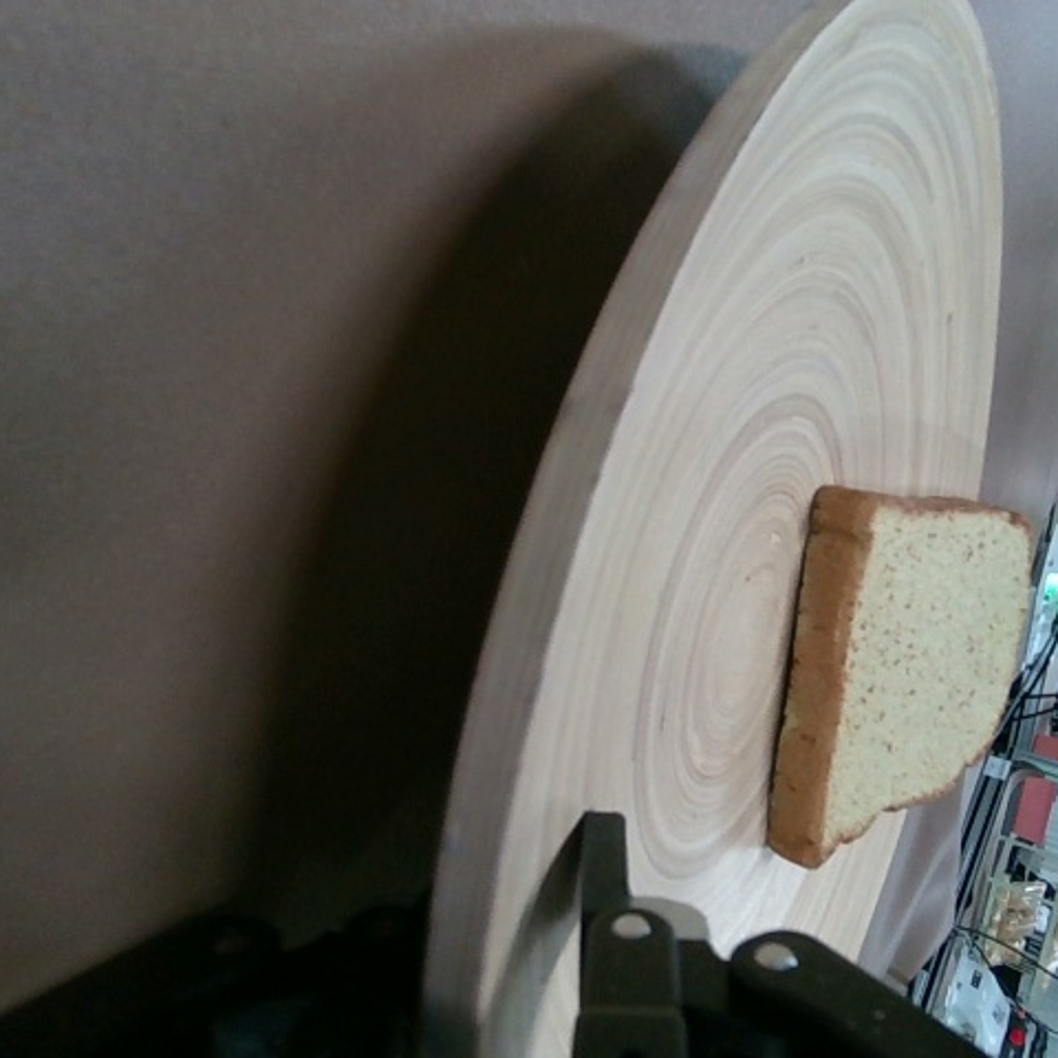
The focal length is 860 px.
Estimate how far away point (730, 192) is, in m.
0.110
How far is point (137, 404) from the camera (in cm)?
8.8
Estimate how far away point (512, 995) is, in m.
0.105
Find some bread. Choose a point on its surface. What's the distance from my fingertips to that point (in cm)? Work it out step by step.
Where the fingertips would meet: pixel (539, 861), depth ≈ 16.4 cm
Bread: pixel (911, 596), depth ≈ 25.6 cm
Forward = object depth - fingertip depth = 25.6 - 16.4 = 9.2 cm
Right of the fingertips ≈ 10.6 cm
Down from the fingertips ≈ -4.5 cm
Distance = sqrt(forward^2 + right^2 + down^2) = sqrt(9.2^2 + 10.6^2 + (-4.5)^2) = 14.7 cm
